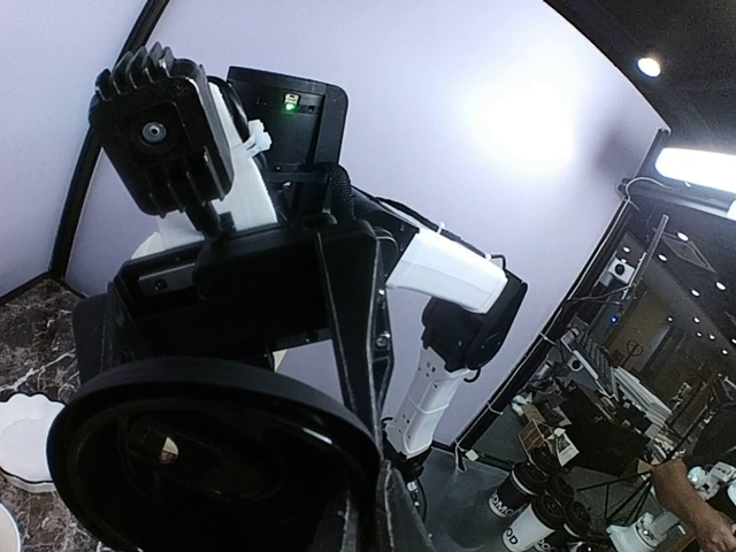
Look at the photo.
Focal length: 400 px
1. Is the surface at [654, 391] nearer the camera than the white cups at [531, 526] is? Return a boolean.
false
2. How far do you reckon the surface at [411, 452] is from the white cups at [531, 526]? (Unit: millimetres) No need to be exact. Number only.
335
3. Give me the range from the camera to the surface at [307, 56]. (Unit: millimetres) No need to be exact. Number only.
605
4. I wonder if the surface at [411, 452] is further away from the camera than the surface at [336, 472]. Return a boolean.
true
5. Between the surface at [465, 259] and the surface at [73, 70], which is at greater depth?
surface at [73, 70]
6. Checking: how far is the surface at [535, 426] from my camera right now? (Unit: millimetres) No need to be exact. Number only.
2979
